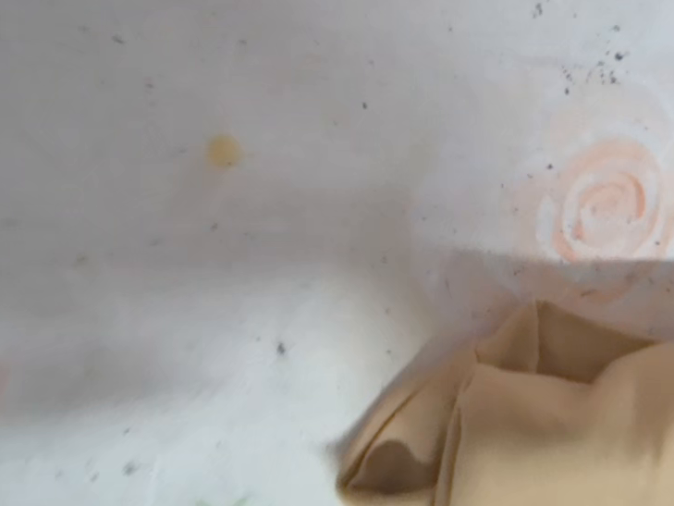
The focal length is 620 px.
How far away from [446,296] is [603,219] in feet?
0.140

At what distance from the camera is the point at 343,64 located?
130 mm

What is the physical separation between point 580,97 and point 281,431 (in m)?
0.096

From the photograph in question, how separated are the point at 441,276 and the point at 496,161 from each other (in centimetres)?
2.7

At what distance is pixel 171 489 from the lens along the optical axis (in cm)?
13.7

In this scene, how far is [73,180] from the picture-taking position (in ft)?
0.417

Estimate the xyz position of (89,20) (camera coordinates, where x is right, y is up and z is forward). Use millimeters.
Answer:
(-42, 39, 124)

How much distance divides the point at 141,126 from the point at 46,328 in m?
0.039

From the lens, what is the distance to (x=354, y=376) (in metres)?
0.138

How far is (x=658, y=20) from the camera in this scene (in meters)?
0.137

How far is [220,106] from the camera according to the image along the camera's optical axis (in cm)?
12.8

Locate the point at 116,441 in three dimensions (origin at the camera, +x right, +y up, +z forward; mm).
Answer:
(-41, -34, 134)

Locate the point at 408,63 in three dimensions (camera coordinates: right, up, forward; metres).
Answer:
(0.016, 0.037, 0.131)

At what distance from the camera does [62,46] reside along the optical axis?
124 millimetres

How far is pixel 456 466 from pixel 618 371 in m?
0.040

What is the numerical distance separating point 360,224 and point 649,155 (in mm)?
73

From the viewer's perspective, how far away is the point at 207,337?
0.133 m

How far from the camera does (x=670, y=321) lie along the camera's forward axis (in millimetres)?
147
